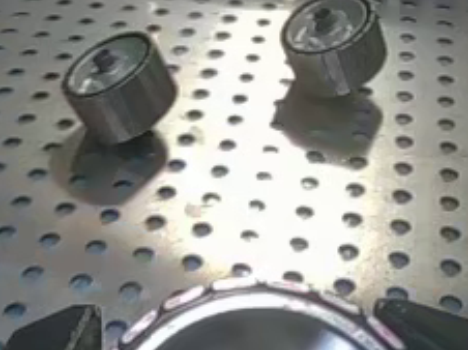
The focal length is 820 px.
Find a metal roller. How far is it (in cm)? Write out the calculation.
Position in the image: (121, 90)
Opposite edges: (93, 46), (148, 129)
Apparent size = √((148 - 93)² + (129 - 46)²) = 100 px
Actual size ≈ 3.5 cm
Depth = focal length · actual size / apparent size = 820 · 3.5 / 100 = 28.7 cm
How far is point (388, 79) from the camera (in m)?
0.305
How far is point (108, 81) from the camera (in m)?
0.270
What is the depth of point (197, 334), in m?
0.087
